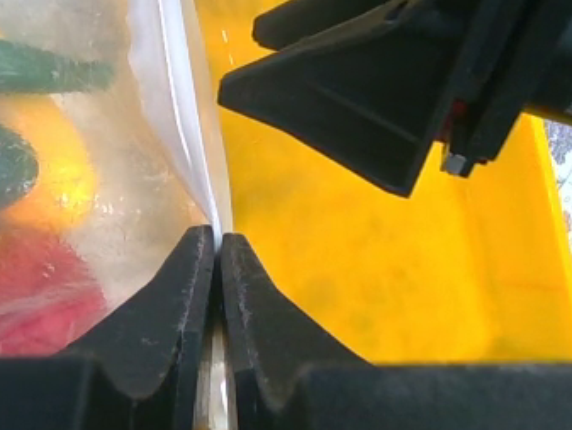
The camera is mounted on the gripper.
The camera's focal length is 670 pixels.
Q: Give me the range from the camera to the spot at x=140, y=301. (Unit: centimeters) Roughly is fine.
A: 10cm
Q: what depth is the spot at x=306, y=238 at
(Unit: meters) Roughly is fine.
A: 0.40m
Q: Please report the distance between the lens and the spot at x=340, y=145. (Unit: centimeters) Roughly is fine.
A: 24cm
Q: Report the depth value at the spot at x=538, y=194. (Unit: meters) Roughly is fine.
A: 0.44m
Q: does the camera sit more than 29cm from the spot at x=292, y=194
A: yes
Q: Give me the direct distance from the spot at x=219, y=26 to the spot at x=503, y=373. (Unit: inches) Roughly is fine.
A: 14in
